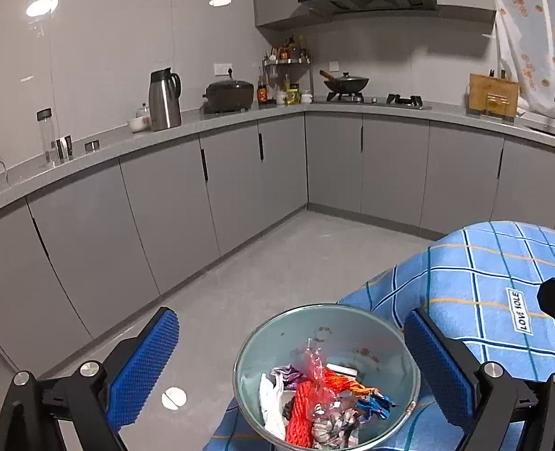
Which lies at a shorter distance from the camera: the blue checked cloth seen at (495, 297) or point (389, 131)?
the blue checked cloth seen at (495, 297)
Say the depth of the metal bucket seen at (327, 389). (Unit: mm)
about 328 mm
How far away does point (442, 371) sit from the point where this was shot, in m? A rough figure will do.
about 0.07 m
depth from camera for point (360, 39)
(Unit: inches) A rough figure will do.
about 70 in
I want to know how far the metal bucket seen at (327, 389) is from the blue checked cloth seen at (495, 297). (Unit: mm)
about 282 mm
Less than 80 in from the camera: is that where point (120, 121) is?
yes
